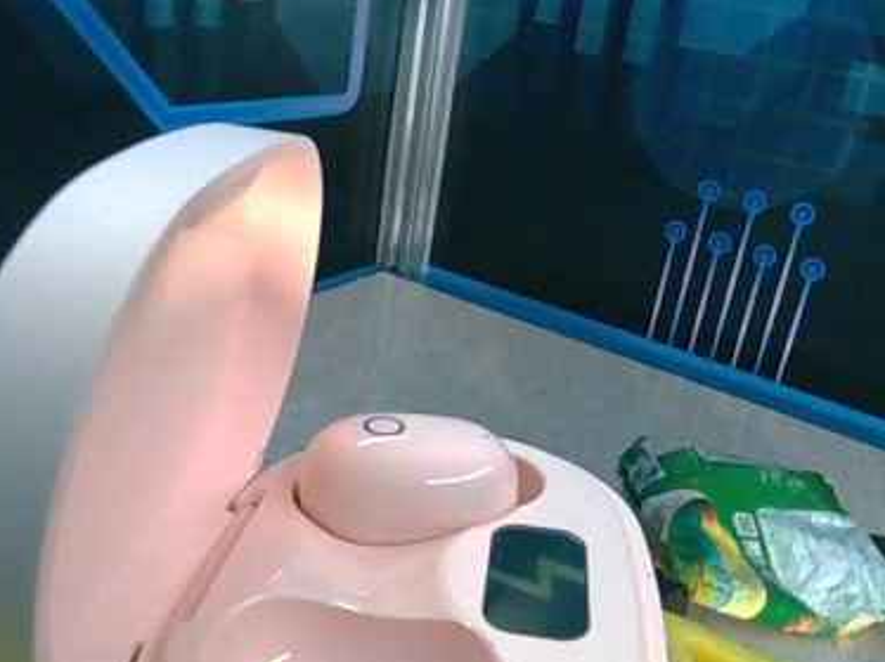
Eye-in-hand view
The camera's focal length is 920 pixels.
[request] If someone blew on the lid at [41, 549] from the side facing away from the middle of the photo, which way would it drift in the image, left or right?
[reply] Right.
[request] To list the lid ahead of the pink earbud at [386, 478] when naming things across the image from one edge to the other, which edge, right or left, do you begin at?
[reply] Left.
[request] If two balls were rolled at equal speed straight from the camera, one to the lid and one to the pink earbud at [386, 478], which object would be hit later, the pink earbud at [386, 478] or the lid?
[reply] The pink earbud.
